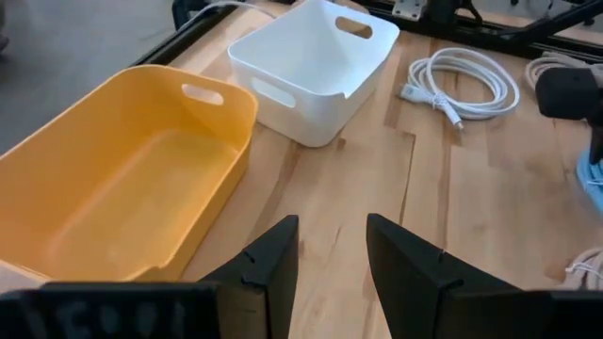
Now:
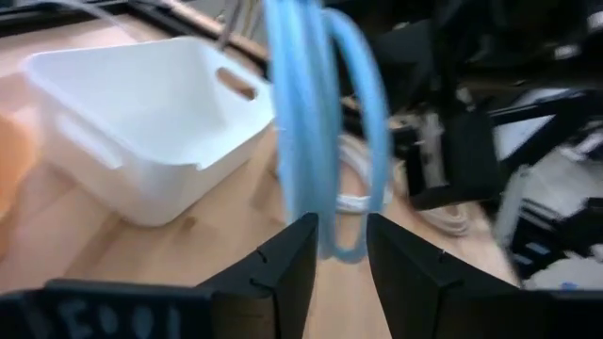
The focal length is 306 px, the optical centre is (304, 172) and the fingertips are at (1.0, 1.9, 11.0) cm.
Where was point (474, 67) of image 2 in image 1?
out of view
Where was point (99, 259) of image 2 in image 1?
[292, 173]
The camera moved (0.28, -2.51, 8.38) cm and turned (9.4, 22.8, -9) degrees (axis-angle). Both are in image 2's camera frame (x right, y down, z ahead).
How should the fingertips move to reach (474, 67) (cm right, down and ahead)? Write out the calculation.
Match in image 1: out of view, so can't triangulate
Depth: about 15.7 cm
Right of the camera = (x - centre x) * depth / focal length = (474 - 304) * 15.7 / 306 = 8.7 cm
Down from the camera = (y - centre y) * depth / focal length = (67 - 172) * 15.7 / 306 = -5.4 cm
Offset = (right, down, depth) - fingertips = (8.7, -5.4, 15.7) - (1.0, 1.9, 11.0) = (7.7, -7.3, 4.7) cm
Between the fingers? no
